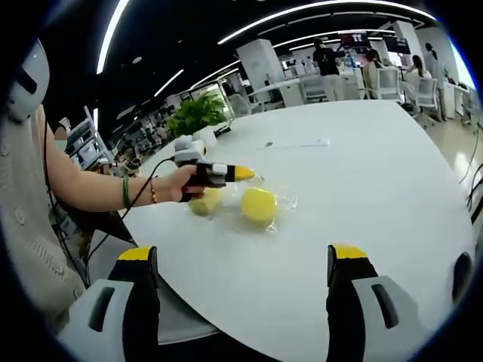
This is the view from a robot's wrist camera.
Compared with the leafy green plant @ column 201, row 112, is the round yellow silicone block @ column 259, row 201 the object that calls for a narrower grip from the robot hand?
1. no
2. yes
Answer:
2
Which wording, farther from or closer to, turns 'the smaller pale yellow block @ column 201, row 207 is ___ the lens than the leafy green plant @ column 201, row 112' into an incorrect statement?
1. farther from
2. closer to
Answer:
1
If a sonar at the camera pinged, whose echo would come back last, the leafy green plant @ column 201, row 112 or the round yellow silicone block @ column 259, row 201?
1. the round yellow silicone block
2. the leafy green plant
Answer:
2
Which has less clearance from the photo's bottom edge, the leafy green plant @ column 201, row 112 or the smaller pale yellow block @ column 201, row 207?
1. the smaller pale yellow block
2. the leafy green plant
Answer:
1
